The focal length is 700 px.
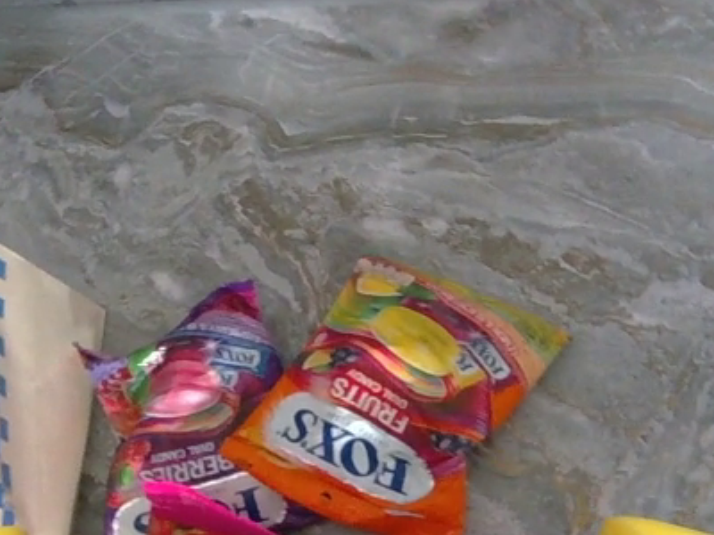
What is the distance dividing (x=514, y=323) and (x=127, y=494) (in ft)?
0.774

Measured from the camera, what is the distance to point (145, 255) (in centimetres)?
49.4

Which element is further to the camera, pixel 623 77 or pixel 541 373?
pixel 623 77

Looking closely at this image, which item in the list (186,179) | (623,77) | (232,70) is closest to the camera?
(623,77)

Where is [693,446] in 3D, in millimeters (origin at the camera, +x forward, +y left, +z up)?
(365, -172, -92)

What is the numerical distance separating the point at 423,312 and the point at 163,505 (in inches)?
7.01

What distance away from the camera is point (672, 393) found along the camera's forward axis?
37.8 centimetres

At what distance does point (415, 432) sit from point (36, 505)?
0.663ft

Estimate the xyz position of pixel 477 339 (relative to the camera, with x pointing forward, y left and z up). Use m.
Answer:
(0.381, -0.064, -0.039)

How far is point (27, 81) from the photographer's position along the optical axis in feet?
1.991

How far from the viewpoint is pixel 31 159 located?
563mm

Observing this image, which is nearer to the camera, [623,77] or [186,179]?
[623,77]

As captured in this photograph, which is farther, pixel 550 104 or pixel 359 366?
pixel 550 104

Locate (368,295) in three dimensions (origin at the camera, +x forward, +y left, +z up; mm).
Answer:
(407, -6, -16)

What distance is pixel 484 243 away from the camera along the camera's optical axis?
1.445ft

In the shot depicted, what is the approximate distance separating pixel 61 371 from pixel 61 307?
4.4 centimetres

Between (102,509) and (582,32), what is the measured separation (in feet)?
1.467

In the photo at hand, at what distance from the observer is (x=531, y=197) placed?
1.467 ft

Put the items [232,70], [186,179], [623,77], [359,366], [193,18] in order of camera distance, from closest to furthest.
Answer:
[359,366], [623,77], [186,179], [232,70], [193,18]

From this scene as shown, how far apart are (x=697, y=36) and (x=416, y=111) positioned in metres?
0.186

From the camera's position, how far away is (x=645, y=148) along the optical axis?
0.445 metres

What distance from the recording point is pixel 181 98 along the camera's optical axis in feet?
1.817

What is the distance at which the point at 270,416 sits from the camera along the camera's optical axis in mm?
383
